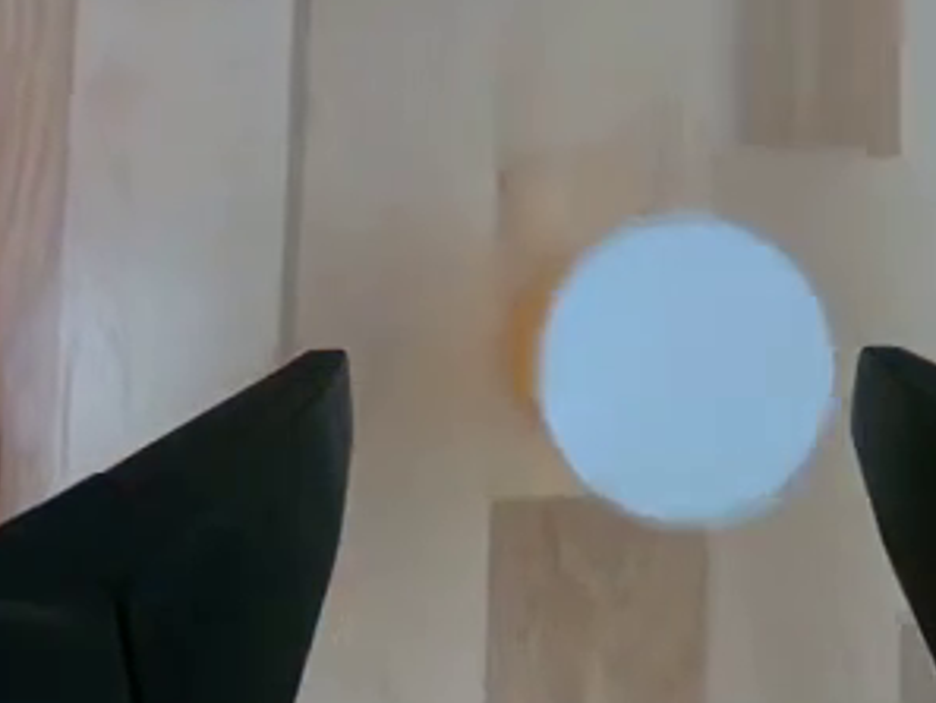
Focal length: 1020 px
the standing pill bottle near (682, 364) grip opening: 4.5 centimetres
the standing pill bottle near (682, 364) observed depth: 15.1 centimetres
